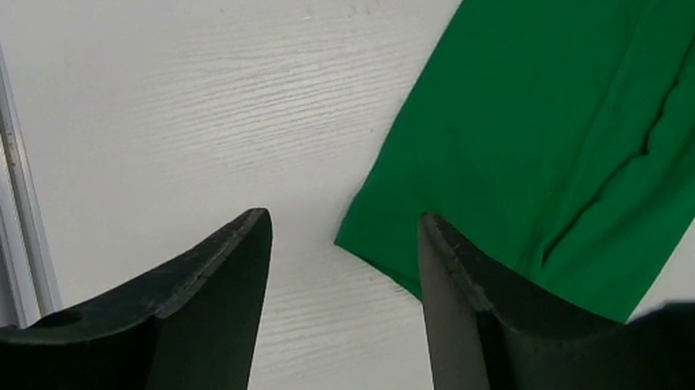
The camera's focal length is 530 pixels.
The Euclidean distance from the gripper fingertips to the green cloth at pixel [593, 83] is 288 mm.
